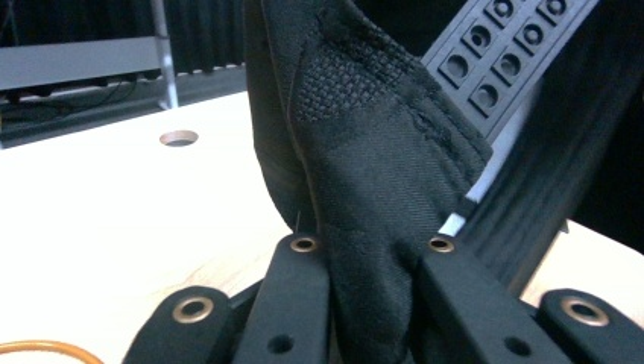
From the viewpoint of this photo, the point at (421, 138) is 0.073 m away.
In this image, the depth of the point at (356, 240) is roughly 0.069 m.
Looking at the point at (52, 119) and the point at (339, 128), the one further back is the point at (52, 119).
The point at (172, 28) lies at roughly 2.001 m from the camera.
